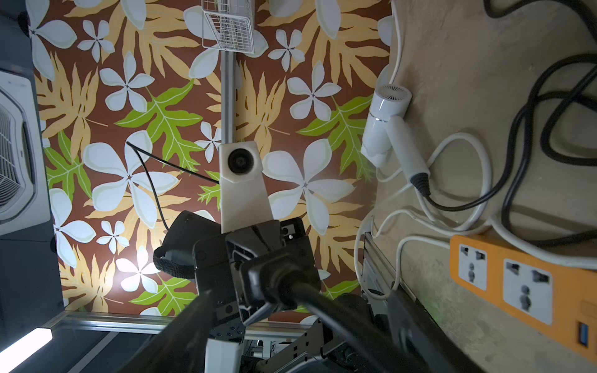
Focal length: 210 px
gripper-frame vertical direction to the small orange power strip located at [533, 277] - down
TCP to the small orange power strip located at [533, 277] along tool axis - 0.05 metres
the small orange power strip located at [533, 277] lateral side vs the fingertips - right
